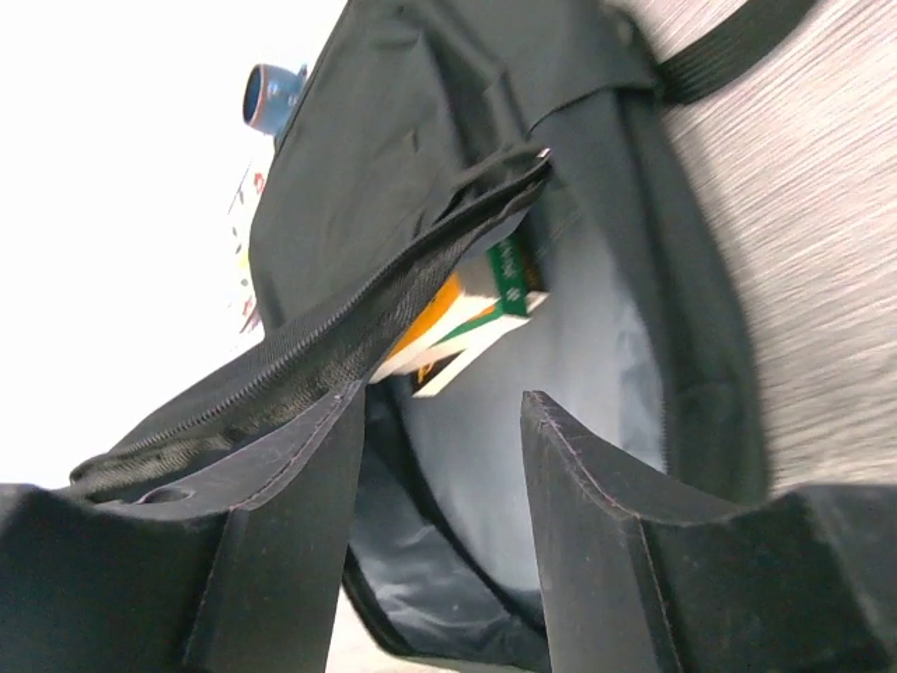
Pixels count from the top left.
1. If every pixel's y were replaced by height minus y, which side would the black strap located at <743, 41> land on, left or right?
Right
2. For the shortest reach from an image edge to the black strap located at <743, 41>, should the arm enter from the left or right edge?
Right
